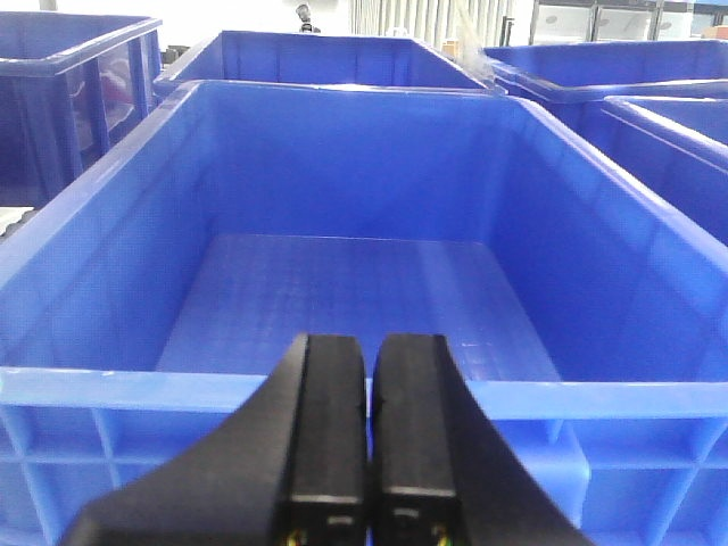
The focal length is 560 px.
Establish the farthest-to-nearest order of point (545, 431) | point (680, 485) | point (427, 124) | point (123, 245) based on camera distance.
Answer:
point (427, 124) → point (123, 245) → point (680, 485) → point (545, 431)

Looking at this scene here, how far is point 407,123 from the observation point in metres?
0.543

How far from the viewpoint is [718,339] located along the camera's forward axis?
255 millimetres

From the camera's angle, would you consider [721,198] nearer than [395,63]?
Yes

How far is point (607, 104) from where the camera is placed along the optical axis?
1.858ft

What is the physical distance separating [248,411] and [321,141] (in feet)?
1.566

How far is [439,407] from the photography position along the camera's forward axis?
0.089 metres

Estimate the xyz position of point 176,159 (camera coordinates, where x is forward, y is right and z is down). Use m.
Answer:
(0.431, -0.133, -0.067)

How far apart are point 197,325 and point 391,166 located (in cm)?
24.6

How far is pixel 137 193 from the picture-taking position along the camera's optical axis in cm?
34.8

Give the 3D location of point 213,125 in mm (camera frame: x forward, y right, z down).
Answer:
(528, -129, -115)

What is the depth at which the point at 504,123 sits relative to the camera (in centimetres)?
54.0

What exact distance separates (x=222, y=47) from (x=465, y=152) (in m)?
0.475

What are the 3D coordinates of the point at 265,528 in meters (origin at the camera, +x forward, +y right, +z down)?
(0.058, -0.009, 0.029)

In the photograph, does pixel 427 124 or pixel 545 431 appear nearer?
pixel 545 431

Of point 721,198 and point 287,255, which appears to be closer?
point 721,198

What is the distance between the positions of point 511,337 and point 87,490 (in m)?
0.340

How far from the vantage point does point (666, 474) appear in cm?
20.4

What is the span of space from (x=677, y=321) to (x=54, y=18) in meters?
0.897

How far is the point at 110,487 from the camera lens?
20.0cm

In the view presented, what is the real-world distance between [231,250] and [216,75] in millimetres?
361

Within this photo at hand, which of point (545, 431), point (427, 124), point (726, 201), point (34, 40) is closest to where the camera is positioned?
point (545, 431)

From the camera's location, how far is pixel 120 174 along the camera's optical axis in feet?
1.042
